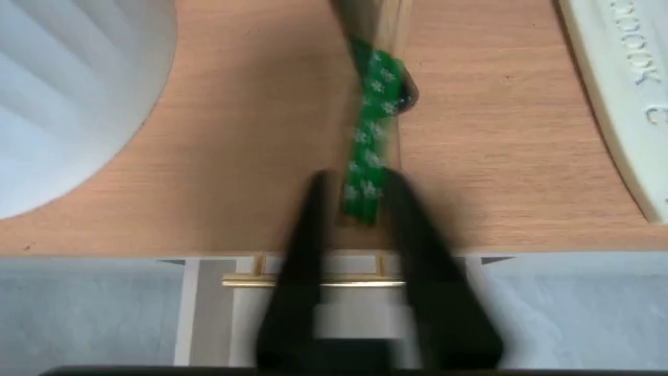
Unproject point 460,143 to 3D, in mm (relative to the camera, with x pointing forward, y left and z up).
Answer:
(157, -59, 19)

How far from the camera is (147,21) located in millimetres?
153

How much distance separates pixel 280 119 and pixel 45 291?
110.3 cm

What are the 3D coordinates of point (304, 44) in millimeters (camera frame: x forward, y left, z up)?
(177, 15, 73)

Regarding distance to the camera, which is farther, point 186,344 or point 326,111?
point 186,344

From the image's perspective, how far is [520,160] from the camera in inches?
6.01

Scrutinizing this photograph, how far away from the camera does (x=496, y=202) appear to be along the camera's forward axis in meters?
0.15

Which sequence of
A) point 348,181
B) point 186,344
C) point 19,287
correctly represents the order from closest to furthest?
point 348,181, point 186,344, point 19,287

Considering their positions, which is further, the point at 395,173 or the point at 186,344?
the point at 186,344

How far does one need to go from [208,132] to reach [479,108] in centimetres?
13.0

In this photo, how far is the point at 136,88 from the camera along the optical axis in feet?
0.51

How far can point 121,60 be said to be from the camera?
5.68 inches

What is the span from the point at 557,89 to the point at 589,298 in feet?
2.96

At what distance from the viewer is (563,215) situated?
0.475ft

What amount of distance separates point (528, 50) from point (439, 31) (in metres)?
0.04

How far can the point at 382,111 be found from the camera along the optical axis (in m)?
0.14

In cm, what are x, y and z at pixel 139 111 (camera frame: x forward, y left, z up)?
(16.2, 9.2, 3.5)

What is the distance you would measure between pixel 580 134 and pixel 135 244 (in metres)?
0.20

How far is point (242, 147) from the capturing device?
0.16 m

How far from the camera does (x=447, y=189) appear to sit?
0.15 m

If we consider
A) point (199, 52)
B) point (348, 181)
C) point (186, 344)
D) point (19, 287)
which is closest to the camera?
point (348, 181)

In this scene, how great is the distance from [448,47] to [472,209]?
86 millimetres
